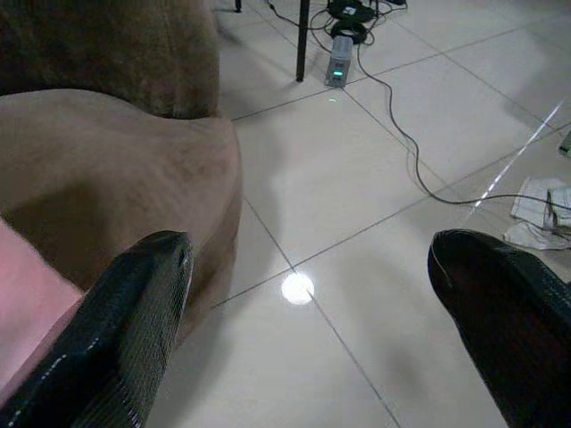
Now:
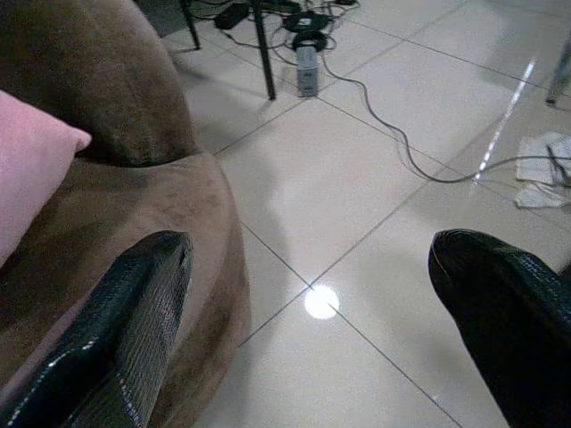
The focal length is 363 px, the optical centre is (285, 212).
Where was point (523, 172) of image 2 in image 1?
[519, 210]
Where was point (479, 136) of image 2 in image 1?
[488, 166]
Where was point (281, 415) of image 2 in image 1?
[238, 378]
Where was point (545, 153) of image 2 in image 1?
[544, 197]
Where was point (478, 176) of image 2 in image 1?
[478, 203]
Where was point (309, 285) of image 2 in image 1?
[291, 267]
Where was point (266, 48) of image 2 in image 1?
[305, 28]
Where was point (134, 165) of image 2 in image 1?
[155, 113]
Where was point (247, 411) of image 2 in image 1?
[208, 367]
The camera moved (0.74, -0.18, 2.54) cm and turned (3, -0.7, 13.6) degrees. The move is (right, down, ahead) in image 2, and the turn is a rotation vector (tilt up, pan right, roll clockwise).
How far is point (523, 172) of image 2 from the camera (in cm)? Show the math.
In image 1: (519, 210)
Lens distortion: small
Without the rotation = (519, 210) rotated by (-3, 0.7, -13.6) degrees = (520, 173)
Parallax in x = 520 - 523 = -3 px, too small to triangulate
Depth ≈ 96.6 cm
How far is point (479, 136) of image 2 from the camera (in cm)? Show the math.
In image 1: (488, 166)
Lens distortion: small
Without the rotation = (488, 166) rotated by (-3, 0.7, -13.6) degrees = (478, 138)
Parallax in y = 138 - 136 = 2 px, too small to triangulate
Depth ≈ 107.5 cm
